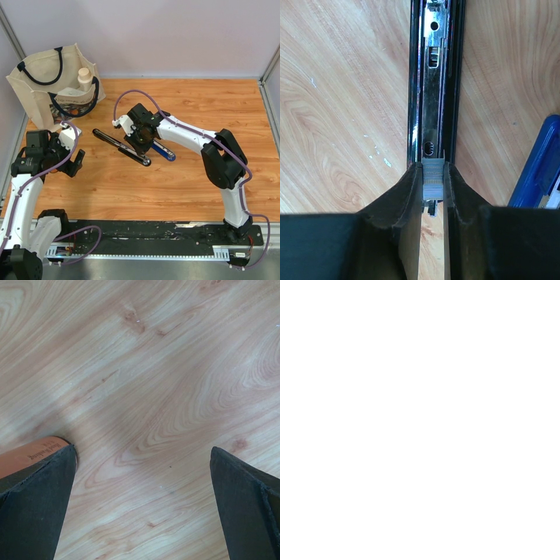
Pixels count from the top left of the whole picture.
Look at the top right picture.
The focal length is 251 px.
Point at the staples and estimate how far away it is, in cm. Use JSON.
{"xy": [433, 175], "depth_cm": 14.5}
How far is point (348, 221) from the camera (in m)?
0.034
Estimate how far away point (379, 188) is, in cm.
21.0
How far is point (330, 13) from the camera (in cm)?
15.7
